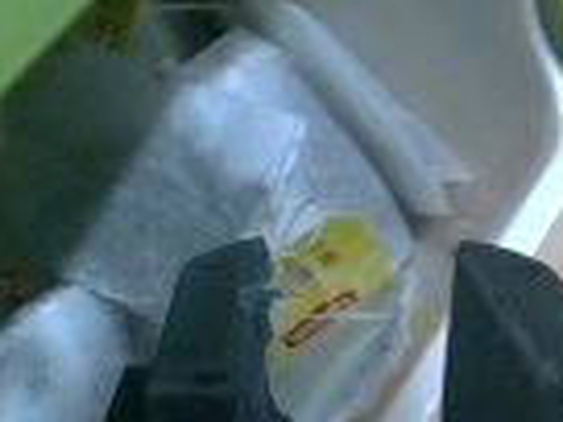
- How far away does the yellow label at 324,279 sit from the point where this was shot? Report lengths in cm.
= 14.3
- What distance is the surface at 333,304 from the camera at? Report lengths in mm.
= 142
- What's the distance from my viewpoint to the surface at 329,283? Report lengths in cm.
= 14.3
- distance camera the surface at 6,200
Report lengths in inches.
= 6.2
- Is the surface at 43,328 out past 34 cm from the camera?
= No
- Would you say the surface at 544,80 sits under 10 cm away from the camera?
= No
